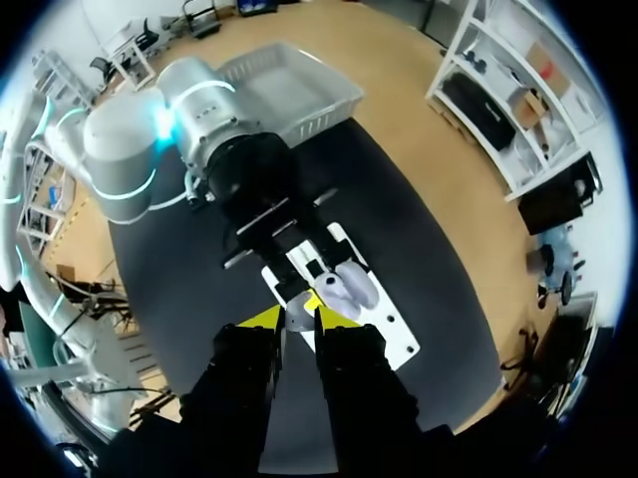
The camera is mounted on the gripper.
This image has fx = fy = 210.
point (184,338) further from lens than point (361,132)
True or false?

false

I'd like to know the distance between point (457,104) and point (407,270). Tell me briefly.

~181.7 centimetres

From point (454,104), how far is point (203,120)? Tell me briefly.

Close to 199.5 centimetres.

Give me the difference in range between point (411,333) and point (203,120), the first being farther. Answer in a sentence.

The gap is 15.6 centimetres.

Determine whether point (407,270) or point (457,104) is closer to the camera. Answer in a sentence.

That would be point (407,270).

